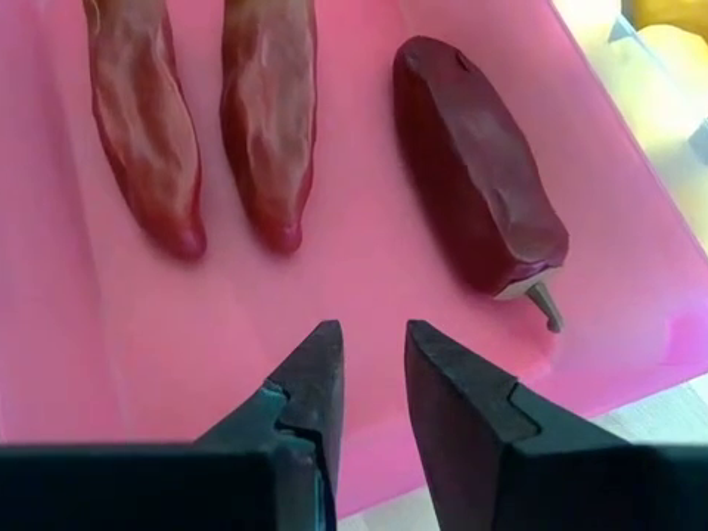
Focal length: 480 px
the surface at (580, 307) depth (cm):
19
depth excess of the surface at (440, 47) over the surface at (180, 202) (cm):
4
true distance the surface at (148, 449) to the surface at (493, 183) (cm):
16
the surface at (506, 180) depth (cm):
18
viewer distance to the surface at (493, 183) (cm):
18
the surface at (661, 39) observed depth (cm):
20
